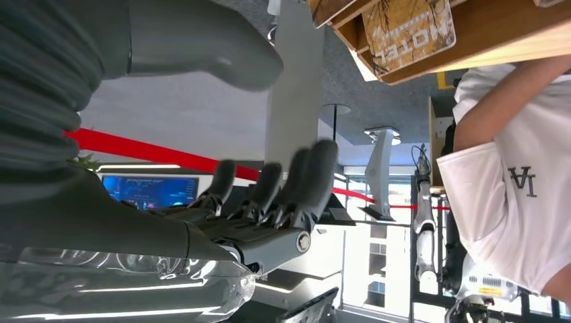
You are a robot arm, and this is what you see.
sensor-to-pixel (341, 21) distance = 21 cm
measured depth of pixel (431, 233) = 177 cm
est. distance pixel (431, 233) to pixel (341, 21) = 185 cm
